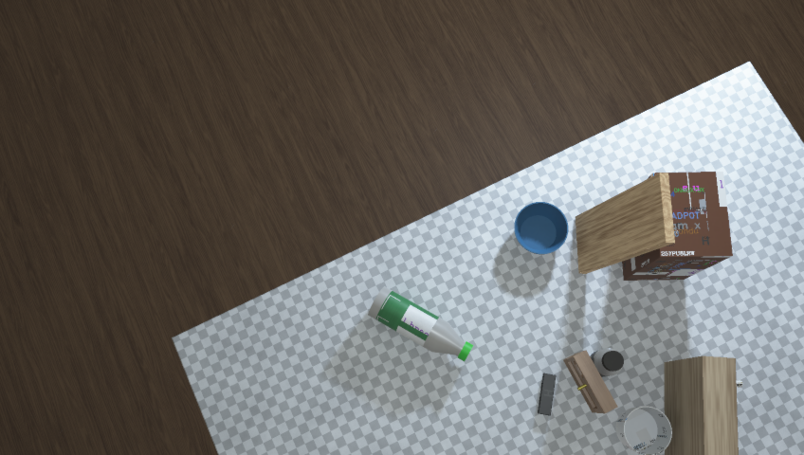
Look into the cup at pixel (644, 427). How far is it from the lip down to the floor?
2.3 in
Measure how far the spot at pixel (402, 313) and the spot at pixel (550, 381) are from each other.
10.2 in
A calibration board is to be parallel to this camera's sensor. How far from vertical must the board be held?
76°
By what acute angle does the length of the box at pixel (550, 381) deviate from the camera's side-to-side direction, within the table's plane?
79°
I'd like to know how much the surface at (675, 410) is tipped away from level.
90°
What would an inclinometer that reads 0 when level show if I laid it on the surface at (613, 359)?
0°
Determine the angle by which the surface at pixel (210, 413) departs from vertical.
90°
